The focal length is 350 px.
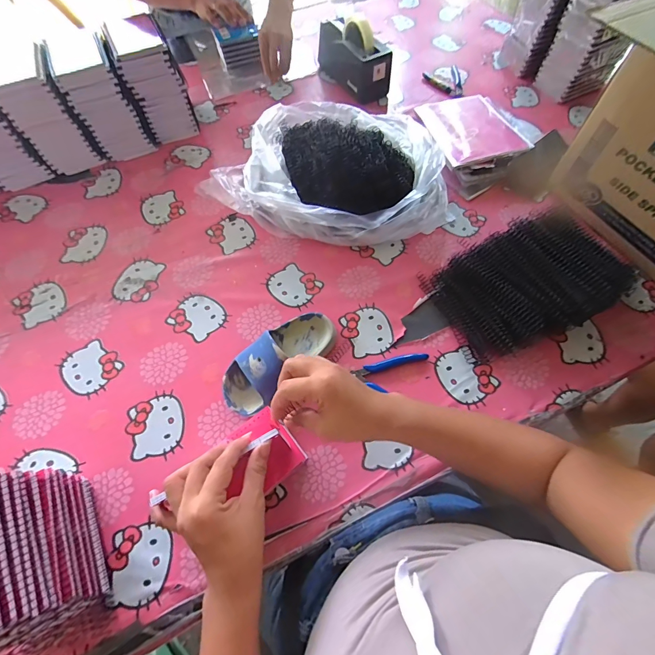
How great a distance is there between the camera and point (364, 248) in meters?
0.600

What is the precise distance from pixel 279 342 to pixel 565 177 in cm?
58.2

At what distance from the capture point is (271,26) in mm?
762

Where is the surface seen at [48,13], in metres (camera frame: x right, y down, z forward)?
(-0.957, -1.080, 1.196)

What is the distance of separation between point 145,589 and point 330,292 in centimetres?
43.3

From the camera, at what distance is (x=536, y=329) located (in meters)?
0.474

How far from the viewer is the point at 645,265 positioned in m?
0.533

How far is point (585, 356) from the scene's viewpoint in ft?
1.611

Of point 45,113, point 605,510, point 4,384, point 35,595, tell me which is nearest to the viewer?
point 605,510

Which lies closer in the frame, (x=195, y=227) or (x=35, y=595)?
(x=35, y=595)

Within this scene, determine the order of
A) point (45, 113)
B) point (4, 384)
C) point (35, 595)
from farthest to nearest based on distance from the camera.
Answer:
point (45, 113)
point (4, 384)
point (35, 595)

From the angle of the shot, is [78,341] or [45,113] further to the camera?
[45,113]

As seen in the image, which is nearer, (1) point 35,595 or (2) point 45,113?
(1) point 35,595

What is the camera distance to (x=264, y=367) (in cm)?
46.1

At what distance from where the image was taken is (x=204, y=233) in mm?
626

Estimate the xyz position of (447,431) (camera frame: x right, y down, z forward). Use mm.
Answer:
(116, 99, 338)

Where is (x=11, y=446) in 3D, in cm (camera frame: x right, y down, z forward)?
(-41.3, 15.5, 48.0)

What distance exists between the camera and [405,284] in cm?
56.0

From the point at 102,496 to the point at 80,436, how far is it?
0.089m

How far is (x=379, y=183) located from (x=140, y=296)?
1.394 ft

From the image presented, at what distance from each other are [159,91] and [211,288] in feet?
1.337

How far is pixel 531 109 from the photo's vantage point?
77.7 centimetres

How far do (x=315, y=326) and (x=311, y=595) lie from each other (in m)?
0.314
